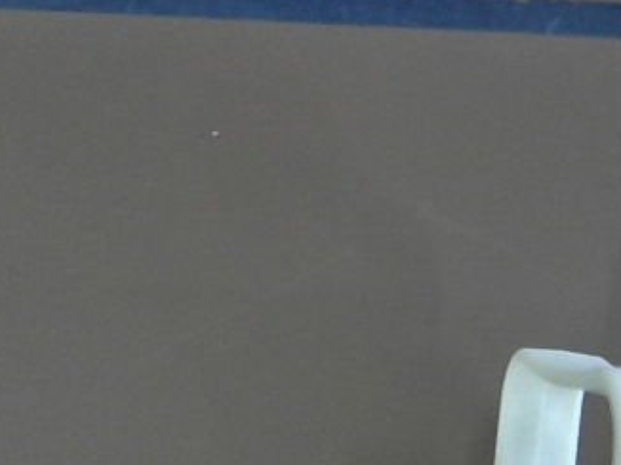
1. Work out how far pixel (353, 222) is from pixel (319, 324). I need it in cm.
3.1 cm.
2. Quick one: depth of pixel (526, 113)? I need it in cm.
24.8 cm.
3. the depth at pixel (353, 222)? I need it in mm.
251 mm.
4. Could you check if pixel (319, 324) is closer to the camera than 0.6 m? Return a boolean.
True
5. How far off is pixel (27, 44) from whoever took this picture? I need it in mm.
256 mm.
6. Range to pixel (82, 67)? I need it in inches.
10.1 in.
